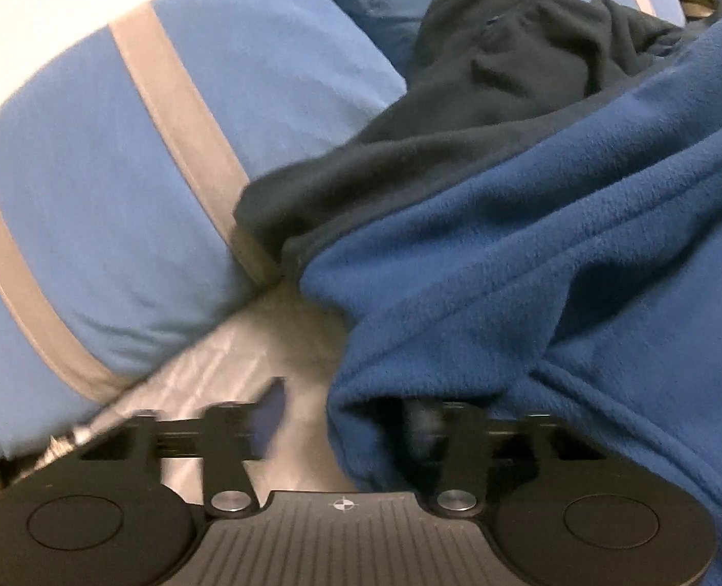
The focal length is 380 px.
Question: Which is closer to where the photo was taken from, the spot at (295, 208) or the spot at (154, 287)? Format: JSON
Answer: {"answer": "spot at (295, 208)"}

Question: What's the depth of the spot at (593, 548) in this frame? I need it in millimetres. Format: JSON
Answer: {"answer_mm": 42}

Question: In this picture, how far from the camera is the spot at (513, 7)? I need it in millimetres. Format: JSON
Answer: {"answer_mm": 230}

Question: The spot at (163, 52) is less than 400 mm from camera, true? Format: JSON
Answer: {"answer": true}

